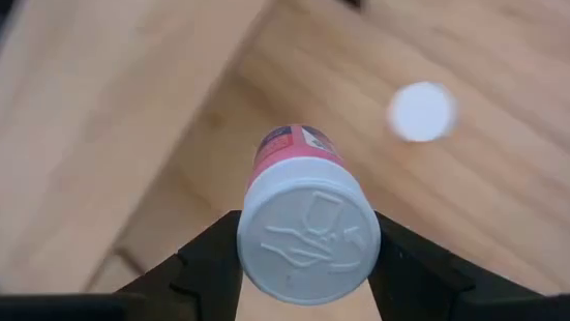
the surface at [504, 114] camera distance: 301 mm
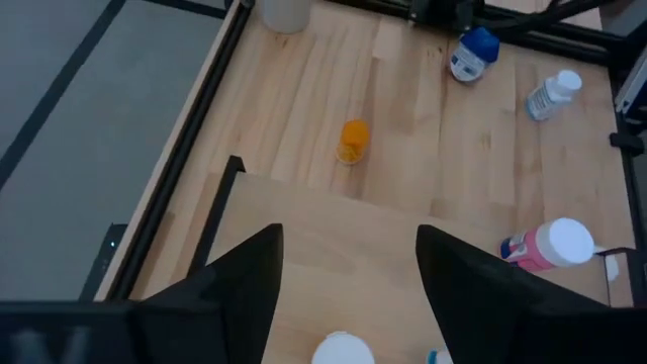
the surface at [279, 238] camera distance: 97 mm
